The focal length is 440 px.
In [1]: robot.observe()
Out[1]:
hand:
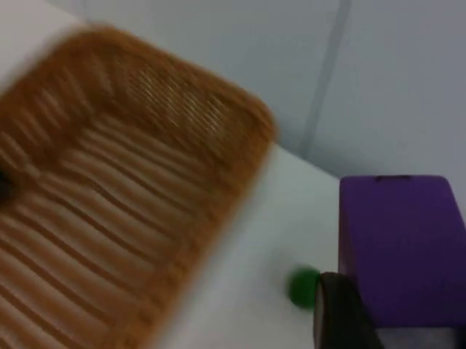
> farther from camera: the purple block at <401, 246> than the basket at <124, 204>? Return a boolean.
false
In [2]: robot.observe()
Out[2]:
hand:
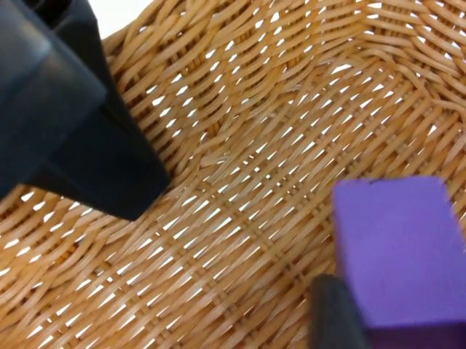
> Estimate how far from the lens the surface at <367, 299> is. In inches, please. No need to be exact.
4 inches
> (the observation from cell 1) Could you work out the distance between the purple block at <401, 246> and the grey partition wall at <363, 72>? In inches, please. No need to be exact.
17 inches
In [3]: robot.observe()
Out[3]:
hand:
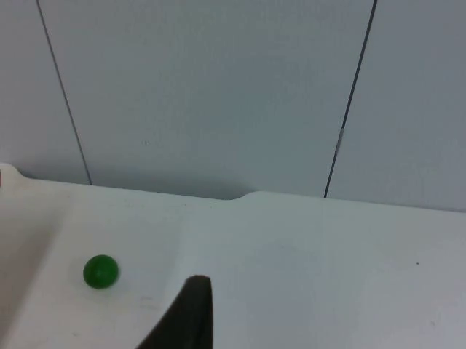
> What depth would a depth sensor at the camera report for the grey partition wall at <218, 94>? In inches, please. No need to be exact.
24 inches
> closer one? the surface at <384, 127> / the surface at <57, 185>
the surface at <384, 127>
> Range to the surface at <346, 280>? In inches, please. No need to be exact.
24 inches
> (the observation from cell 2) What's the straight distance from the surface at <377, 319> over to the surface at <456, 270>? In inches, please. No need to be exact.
1 inch
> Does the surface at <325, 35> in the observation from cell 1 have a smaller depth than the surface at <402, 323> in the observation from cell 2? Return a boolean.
false
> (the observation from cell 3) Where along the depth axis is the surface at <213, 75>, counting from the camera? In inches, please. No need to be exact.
23 inches
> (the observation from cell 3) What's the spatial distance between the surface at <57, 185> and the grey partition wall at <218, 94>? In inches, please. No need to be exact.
13 inches
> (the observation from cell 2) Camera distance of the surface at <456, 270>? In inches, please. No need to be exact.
4 inches
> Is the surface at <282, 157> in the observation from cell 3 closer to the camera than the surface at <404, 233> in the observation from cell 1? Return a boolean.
false
